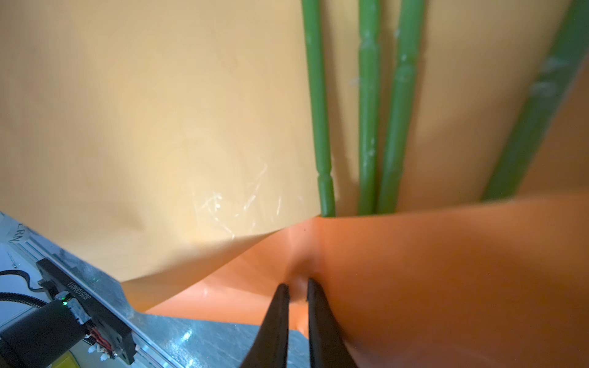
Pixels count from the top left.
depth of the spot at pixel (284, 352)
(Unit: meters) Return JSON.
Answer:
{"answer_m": 0.076}
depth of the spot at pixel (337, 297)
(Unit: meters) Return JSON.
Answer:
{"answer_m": 0.081}
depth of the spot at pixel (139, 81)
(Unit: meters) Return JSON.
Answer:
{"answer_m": 0.080}
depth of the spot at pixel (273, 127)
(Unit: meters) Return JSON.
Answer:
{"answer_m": 0.071}
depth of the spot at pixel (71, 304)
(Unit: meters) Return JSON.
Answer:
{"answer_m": 0.264}
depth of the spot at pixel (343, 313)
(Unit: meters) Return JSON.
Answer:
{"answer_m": 0.079}
